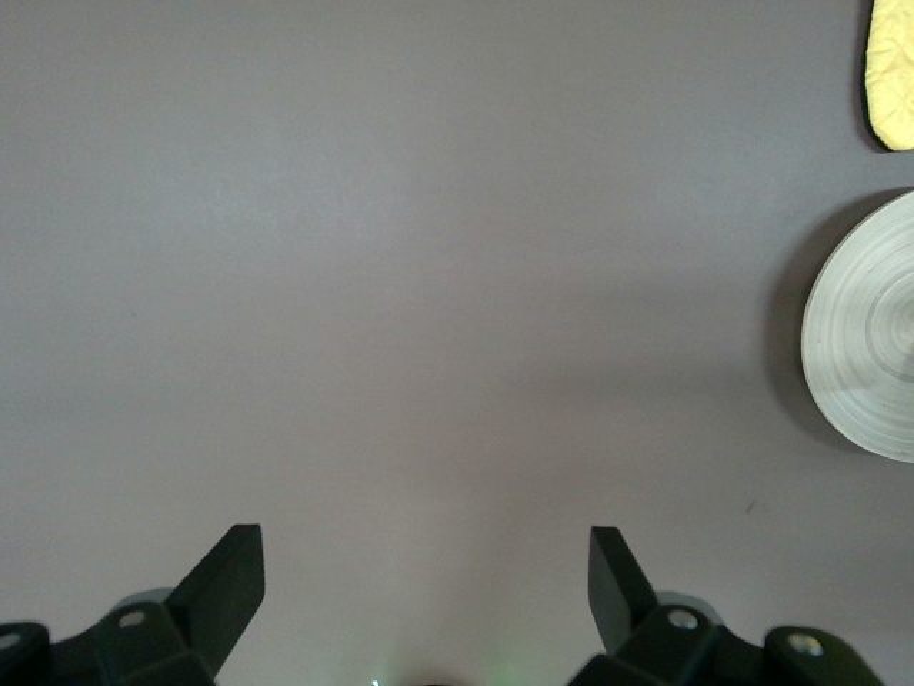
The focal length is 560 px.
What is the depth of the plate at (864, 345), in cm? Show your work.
Actual size: about 23.7 cm
Edge pixels: (856, 225), (856, 445)
Size in the image = 445 - 225 = 220 px
Depth = focal length * actual size / size in the image = 560 * 23.7 / 220 = 60.3 cm
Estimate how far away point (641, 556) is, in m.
0.67
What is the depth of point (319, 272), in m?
0.61
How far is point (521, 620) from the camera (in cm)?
69.1
